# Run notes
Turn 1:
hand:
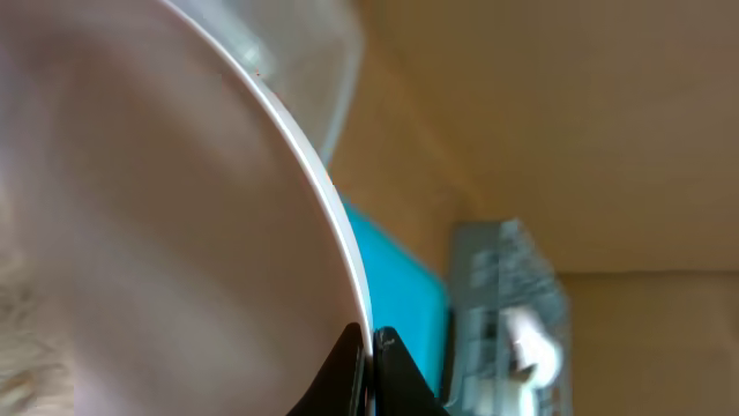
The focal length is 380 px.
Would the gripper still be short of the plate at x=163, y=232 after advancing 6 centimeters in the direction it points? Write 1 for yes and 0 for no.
0

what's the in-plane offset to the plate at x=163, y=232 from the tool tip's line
The offset is 6.2 centimeters left and 1.6 centimeters up.

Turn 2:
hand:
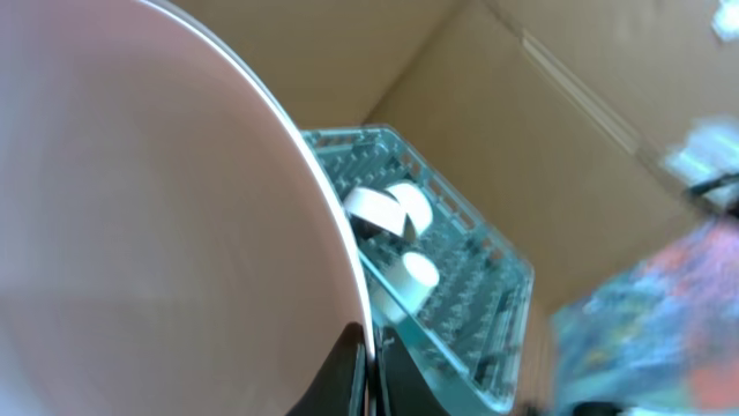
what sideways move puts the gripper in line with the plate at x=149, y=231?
For the plate at x=149, y=231: 6.7 centimeters left.

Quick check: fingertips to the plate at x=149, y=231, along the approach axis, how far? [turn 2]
Close to 2.9 centimeters.

